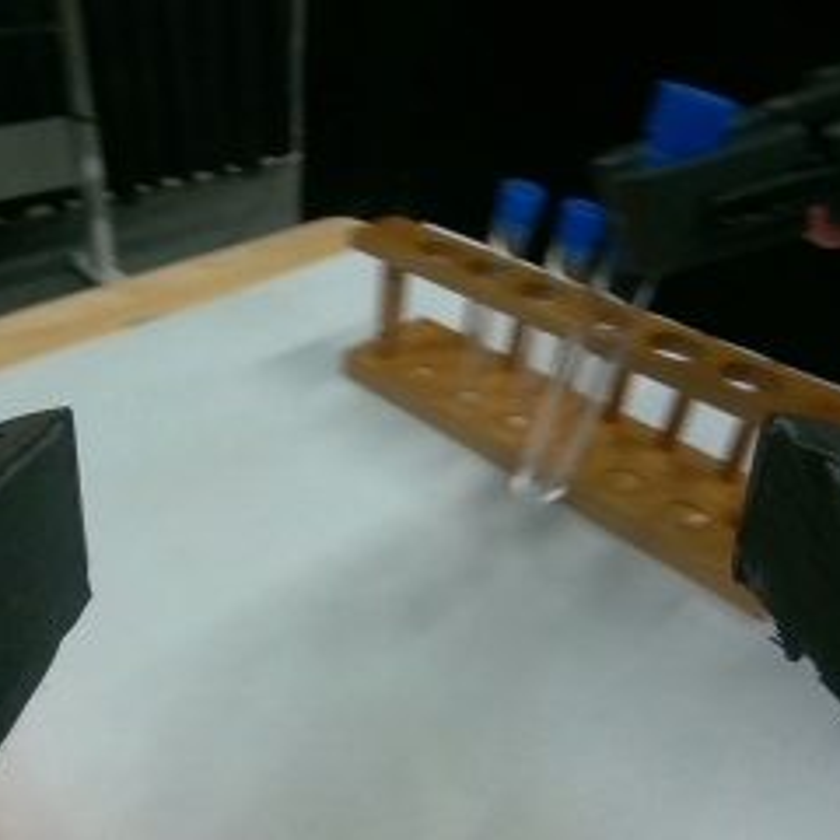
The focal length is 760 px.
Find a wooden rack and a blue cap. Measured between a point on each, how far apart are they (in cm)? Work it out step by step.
Wooden rack: pixel (663, 488), depth ≈ 33.8 cm
Blue cap: pixel (691, 113), depth ≈ 16.9 cm
Difference in the image plane ≈ 11.8 cm
Depth difference = 33.8 - 16.9 = 16.9 cm
Distance = √(difference in the image plane² + depth difference²) = √(11.8² + 16.9²) = 20.6 cm
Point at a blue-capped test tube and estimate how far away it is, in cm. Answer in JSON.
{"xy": [523, 194], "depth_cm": 32.1}
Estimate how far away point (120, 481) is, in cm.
34.8
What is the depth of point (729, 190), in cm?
16.3
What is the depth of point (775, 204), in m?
0.160
